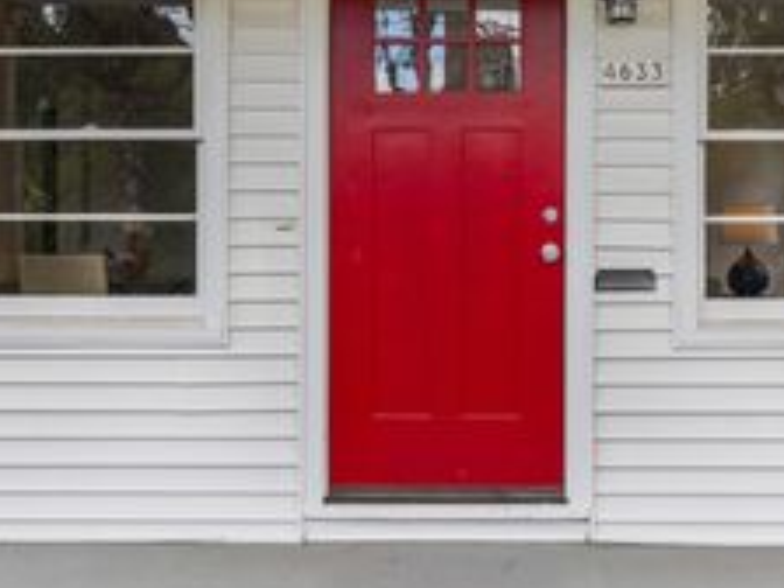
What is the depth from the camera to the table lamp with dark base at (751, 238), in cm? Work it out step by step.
Opposite edges: (752, 205), (751, 298)
True span across the view ≈ 33.8 cm
Span in the image = sqrt((752 - 751)^2 + (298 - 205)^2) = 93 px
Focal length ≈ 1140 px
Distance from the camera = focal length * true span / span in the image = 1140 * 33.8 / 93 = 414.3 cm
